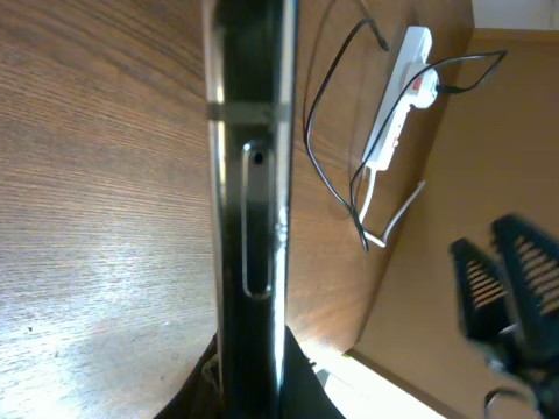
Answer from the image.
From this vantage point, how far off is the socket near (x=400, y=99)? In inches, please.
About 21.4 inches
dist point (x=308, y=122) to the socket near (x=400, y=99)? In inches, please.
About 8.2 inches
Tell me the distance from the camera to the phone near (x=250, y=175). In inches, please.
About 2.1 inches
